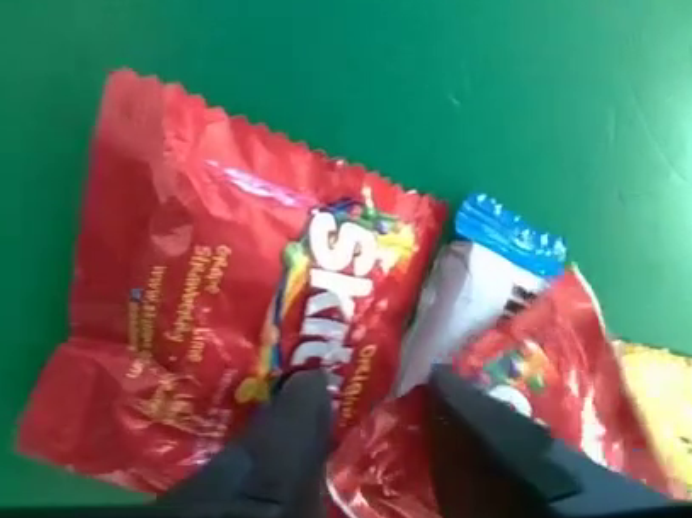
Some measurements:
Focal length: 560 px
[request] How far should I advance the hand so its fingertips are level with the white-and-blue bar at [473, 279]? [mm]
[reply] Approx. 15 mm
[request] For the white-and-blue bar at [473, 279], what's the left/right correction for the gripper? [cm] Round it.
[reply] 2 cm to the right
